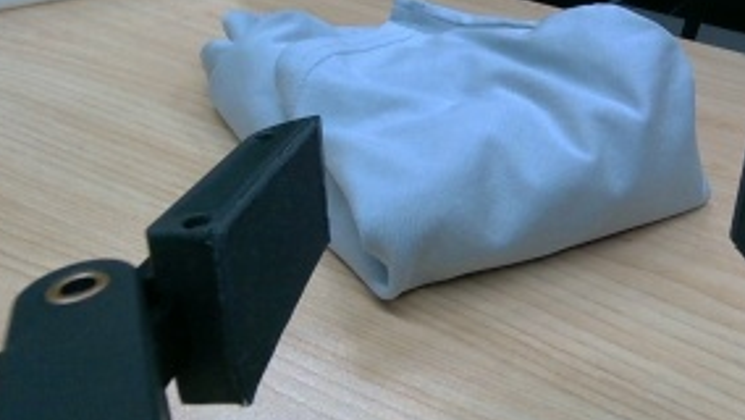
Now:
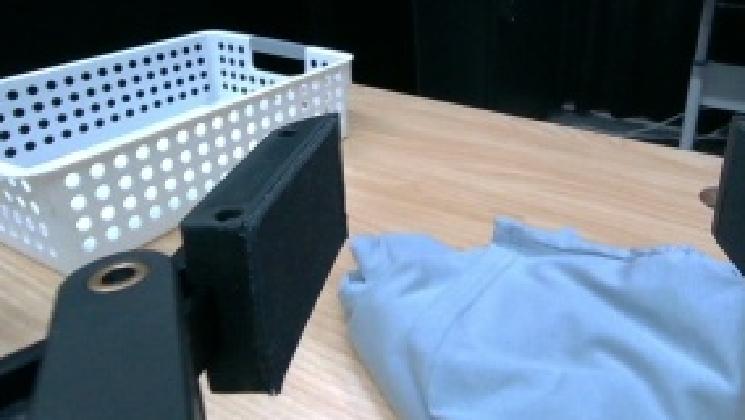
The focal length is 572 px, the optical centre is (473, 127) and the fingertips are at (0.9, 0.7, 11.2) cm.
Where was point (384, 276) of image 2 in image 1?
[256, 30]
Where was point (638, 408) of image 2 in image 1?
[538, 129]
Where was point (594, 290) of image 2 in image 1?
[497, 46]
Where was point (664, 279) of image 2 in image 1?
[577, 25]
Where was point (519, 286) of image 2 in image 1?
[415, 45]
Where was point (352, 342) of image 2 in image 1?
[215, 106]
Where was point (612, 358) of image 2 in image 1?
[512, 92]
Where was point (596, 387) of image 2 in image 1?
[493, 111]
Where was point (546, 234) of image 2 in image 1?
[451, 12]
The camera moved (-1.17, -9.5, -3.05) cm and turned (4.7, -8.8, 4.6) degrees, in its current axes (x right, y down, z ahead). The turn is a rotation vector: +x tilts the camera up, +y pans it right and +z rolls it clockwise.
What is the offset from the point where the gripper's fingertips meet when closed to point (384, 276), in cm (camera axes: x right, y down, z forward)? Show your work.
In image 1: (256, 30)
Lens distortion: small
Corrected for the turn = (256, 30) rotated by (-4.7, 8.8, -4.6) degrees = (348, 94)
Disparity in y = 94 − 276 = -182 px
Pixels from centre = 94 − 127 = -33 px
Depth = (focal length × move down − pixels from centre × move ahead) ÷ disparity = (572 × (-9.5) − (-33) × (-3.05)) ÷ (-182) = (-5434 − 100.65) ÷ (-182) = -5534.65 ÷ (-182) = 30.4 cm
Right of the camera = (x − centre x) × depth ÷ focal length = (384 − 473) × 30.4 ÷ 572 = -4.7 cm
Down from the camera = (y − centre y) × depth ÷ focal length = (276 − 127) × 30.4 ÷ 572 = 7.9 cm
From the fingertips = (right, down, depth) − fingertips = (-4.7, 7.9, 30.4) − (0.9, 0.7, 11.2) = (-5.6, 7.2, 19.2) cm
Would closing now pinch that exact spot? no
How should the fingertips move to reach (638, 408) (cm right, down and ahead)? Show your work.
In image 1: (538, 129)
Lens distortion: small
Corrected for the turn = (538, 129) rotated by (-4.7, 8.8, -4.6) degrees = (632, 168)
Disparity in y = 168 − 408 = -240 px
Pixels from centre = 168 − 127 = 41 px
Depth = (focal length × move down − pixels from centre × move ahead) ÷ disparity = (572 × (-9.5) − 41 × (-3.05)) ÷ (-240) = (-5434 − (-125.05)) ÷ (-240) = -5308.95 ÷ (-240) = 22.1 cm
Right of the camera = (x − centre x) × depth ÷ focal length = (638 − 473) × 22.1 ÷ 572 = 6.4 cm
Down from the camera = (y − centre y) × depth ÷ focal length = (408 − 127) × 22.1 ÷ 572 = 10.9 cm
From the fingertips = (right, down, depth) − fingertips = (6.4, 10.9, 22.1) − (0.9, 0.7, 11.2) = (5.5, 10.2, 10.9) cm
Would closing now pinch that exact spot? no
